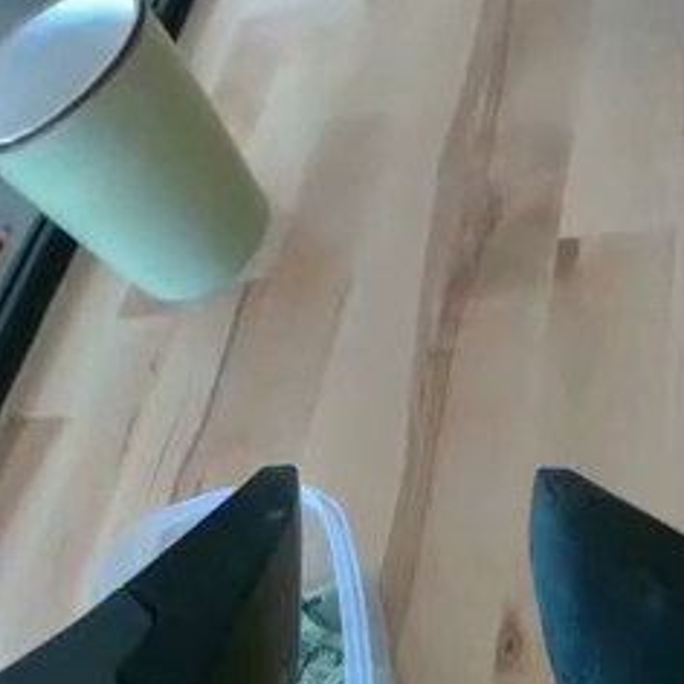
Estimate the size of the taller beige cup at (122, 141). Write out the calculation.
Actual span: about 13.9 cm
Endpoints: (14, 33), (245, 264)
Apparent span = sqrt((245 - 14)^2 + (264 - 33)^2) = 327 px
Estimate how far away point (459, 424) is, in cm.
33.0
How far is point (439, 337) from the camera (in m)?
0.36
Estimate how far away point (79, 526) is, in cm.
39.1
